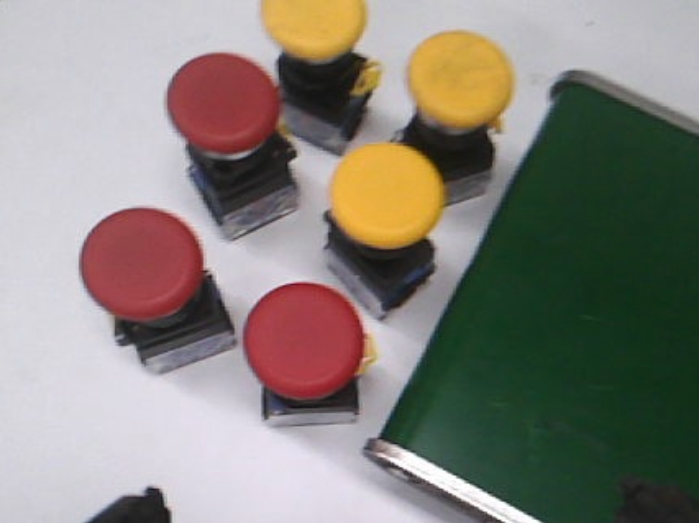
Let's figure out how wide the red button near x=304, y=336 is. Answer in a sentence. I'd put it at 1.5 in.
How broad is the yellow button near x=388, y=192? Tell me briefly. Just about 1.5 in.
